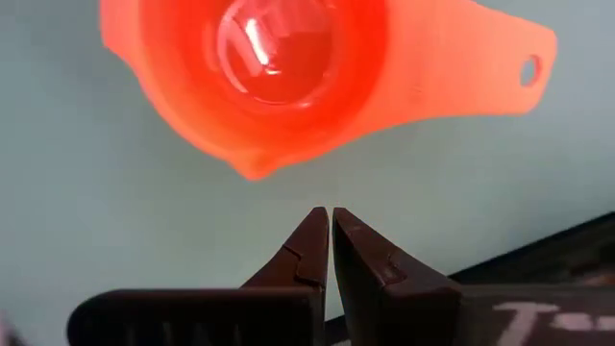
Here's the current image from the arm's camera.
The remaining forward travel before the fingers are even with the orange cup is 6.2 centimeters.
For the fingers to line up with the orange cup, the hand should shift 2.5 centimeters to the left.
